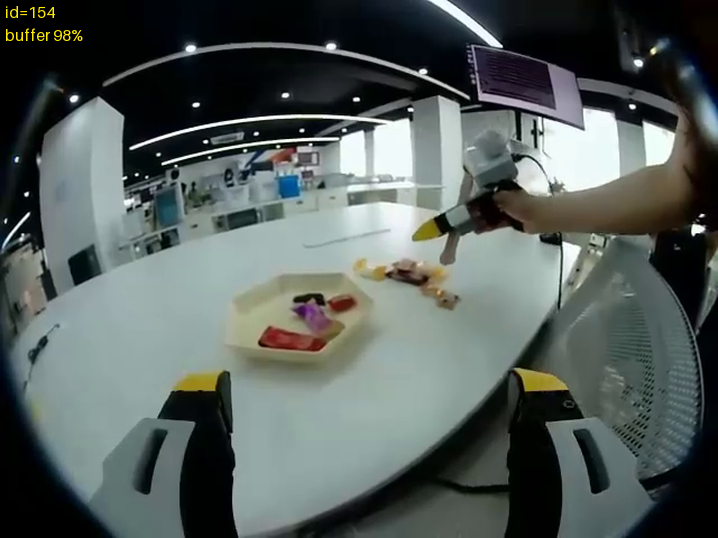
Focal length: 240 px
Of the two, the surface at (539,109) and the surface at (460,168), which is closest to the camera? surface at (539,109)
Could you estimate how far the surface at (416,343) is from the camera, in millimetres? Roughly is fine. 274
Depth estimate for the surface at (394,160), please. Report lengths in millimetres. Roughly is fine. 5353
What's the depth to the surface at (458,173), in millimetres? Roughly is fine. 4315
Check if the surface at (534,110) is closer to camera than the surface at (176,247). Yes.
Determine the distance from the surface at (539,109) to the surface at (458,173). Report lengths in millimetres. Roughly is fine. 4076
